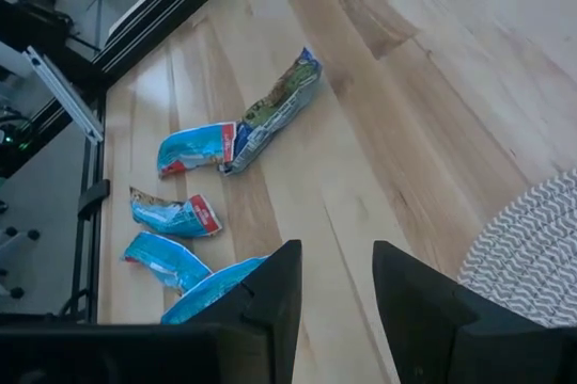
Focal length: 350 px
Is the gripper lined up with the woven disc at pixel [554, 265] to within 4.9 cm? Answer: No.
